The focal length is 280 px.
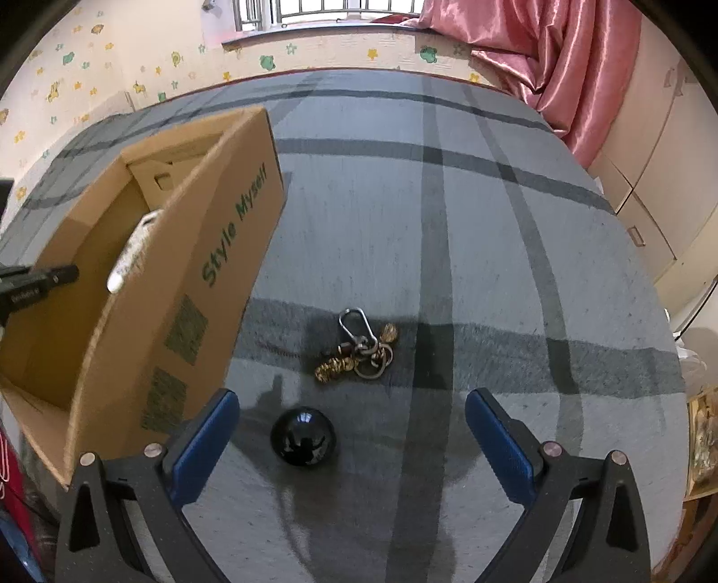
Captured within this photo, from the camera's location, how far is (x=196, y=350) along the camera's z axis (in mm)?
146

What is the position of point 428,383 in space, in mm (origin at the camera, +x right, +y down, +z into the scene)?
(51, 50, 181)

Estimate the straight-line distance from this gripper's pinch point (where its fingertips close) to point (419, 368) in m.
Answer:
0.073

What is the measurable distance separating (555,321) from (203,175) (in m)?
0.292

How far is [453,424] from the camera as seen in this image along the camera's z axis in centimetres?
16.4

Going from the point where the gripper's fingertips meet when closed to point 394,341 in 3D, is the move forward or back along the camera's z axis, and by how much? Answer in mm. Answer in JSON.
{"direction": "forward", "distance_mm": 70}

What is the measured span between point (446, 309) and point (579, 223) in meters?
0.272

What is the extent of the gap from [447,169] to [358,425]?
12.87 inches

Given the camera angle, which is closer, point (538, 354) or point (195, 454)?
point (195, 454)

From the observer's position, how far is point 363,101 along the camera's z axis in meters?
0.466

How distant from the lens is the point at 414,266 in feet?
0.765

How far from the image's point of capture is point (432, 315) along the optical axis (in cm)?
20.8

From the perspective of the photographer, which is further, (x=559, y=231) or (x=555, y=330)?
(x=559, y=231)

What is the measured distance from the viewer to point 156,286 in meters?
0.109

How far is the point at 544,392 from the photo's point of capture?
0.168 meters

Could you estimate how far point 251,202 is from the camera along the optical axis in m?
0.199

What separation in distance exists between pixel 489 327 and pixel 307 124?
0.440 meters

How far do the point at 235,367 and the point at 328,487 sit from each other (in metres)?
0.107

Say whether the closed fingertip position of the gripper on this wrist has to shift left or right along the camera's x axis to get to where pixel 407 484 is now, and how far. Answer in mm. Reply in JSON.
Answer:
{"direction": "right", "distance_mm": 32}

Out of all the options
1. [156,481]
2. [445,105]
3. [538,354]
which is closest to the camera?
[156,481]

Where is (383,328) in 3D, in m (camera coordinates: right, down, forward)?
(0.022, 0.013, 0.204)

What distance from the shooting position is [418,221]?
26.3 centimetres

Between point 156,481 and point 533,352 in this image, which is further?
point 533,352

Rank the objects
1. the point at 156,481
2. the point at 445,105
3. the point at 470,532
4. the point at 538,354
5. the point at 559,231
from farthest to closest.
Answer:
the point at 445,105
the point at 559,231
the point at 538,354
the point at 470,532
the point at 156,481

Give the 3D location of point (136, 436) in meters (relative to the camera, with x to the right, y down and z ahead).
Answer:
(-0.102, 0.059, 0.090)

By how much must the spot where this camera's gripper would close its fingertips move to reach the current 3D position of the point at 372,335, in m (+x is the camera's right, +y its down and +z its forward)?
(0.012, -0.019, 0.067)

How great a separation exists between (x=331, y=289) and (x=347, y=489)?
14.9 cm
